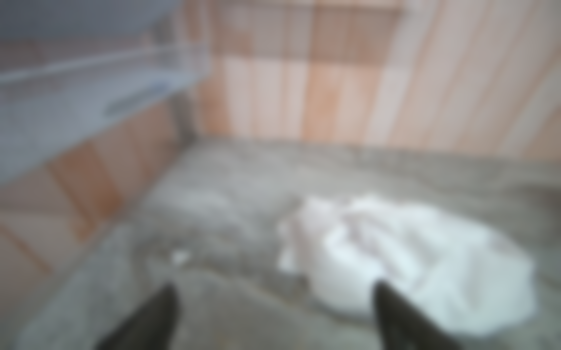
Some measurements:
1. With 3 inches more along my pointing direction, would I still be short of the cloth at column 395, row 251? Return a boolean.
False
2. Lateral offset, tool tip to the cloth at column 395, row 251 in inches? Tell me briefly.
Close to 3.7 inches to the right.
